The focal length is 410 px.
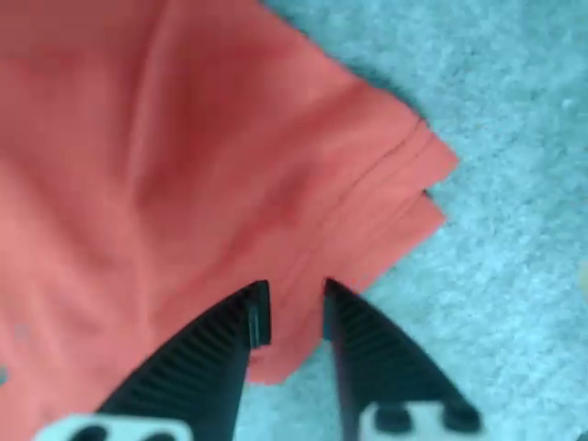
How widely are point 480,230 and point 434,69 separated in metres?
0.058

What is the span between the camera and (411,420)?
0.245 feet

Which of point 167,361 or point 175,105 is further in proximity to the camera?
point 175,105

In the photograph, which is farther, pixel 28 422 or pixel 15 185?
pixel 28 422

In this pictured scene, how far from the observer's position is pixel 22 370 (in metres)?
0.167

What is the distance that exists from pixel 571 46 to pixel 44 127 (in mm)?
159

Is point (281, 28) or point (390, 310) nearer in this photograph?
point (281, 28)

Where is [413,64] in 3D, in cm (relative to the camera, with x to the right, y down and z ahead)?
(3.5, -4.5, 11.9)

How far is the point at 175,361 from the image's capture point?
9.5 centimetres

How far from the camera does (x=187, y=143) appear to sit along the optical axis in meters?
0.134

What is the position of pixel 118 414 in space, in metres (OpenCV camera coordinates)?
(-0.033, 0.037, 0.079)

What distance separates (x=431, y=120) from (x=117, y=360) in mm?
143

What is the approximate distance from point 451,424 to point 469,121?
0.290 ft

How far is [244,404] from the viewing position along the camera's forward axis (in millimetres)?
178

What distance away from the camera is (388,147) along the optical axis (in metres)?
0.133

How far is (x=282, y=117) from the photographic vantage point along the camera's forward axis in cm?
13.0

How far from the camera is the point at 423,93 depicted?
123 mm

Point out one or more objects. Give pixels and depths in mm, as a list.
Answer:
- red shirt [184, 165]: 137 mm
